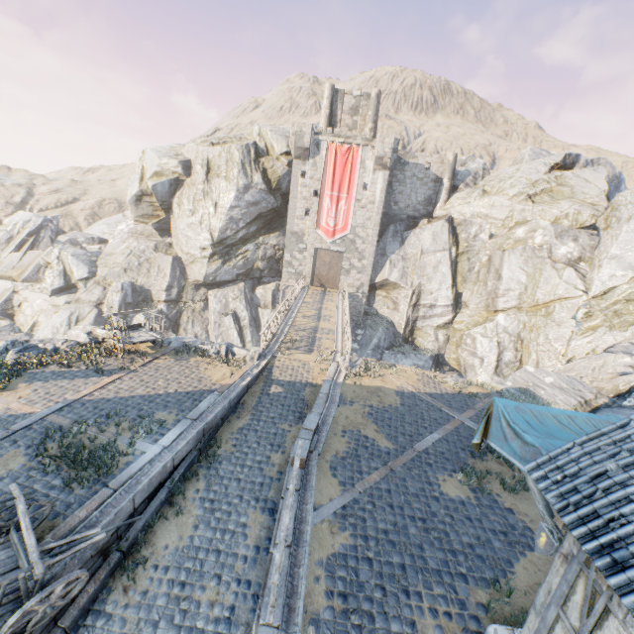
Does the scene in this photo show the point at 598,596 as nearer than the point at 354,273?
Yes

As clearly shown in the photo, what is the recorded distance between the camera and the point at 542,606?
16.2 ft

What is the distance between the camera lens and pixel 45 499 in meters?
6.20

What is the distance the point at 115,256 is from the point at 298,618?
1490 inches

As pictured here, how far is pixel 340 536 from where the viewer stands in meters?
7.21

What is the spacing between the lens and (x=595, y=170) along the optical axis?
28.0 m

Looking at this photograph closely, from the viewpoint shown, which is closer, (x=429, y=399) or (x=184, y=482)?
(x=184, y=482)

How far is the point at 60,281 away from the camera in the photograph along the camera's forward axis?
1252 inches

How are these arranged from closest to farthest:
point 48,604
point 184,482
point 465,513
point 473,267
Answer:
point 48,604
point 465,513
point 184,482
point 473,267

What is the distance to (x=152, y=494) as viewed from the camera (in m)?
8.57

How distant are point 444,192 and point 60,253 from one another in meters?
39.8

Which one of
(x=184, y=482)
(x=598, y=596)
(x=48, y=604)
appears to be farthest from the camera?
(x=184, y=482)

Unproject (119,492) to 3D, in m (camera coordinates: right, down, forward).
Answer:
(-4.65, 4.14, 7.46)

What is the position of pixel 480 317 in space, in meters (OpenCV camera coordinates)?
(13.95, 0.04, 26.97)

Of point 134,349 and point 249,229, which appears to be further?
point 249,229

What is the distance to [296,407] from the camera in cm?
1283

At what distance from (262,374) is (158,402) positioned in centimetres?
455

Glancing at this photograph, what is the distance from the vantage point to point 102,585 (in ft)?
23.2

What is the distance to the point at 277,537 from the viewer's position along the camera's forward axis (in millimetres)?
6859

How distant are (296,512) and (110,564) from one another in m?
4.38

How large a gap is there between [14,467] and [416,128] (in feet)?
270

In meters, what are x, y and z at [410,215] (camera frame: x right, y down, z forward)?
(9.83, -10.66, 33.28)

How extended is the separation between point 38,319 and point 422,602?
38.1 meters
